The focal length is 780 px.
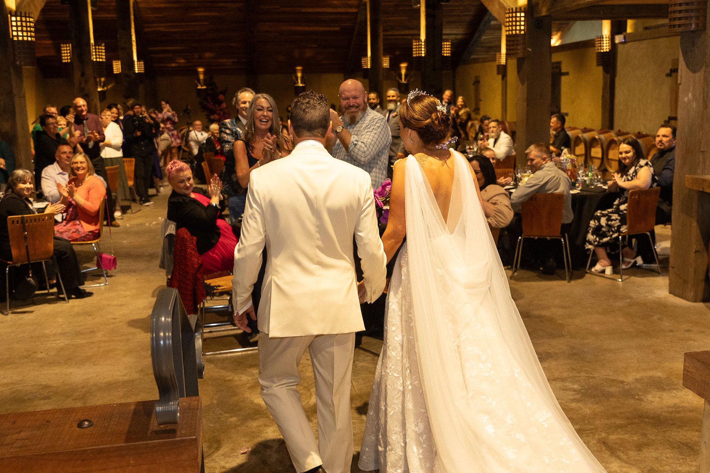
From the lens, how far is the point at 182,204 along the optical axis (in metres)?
4.74

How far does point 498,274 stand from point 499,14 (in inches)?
262

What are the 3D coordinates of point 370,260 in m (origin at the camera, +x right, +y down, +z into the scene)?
(0.06, 0.09, 2.87)

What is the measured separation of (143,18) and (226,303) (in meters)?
13.5

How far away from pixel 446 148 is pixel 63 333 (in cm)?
345

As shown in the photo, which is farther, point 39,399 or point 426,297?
point 39,399

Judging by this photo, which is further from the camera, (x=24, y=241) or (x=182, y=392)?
(x=24, y=241)

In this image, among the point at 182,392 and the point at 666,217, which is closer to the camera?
the point at 182,392

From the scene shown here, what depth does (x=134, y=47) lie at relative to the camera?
49.0ft

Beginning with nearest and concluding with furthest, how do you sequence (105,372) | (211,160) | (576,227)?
(105,372), (576,227), (211,160)

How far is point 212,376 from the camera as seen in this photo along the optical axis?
14.8 feet

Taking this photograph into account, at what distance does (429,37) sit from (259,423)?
30.6 ft

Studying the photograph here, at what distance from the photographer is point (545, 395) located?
2927mm

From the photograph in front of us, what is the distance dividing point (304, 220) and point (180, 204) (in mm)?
2209

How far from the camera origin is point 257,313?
3060 mm

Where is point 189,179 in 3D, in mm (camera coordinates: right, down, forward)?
(-1006, -349, 4736)

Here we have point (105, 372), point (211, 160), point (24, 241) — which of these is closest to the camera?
point (105, 372)

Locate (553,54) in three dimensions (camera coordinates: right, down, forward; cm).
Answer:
(415, -380, 1617)

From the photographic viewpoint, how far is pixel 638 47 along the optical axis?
13.0 m

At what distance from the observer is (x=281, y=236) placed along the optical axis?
2.74m

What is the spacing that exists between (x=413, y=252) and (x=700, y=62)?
3.49 m

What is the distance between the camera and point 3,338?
17.5 ft

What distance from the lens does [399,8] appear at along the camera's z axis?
18055mm
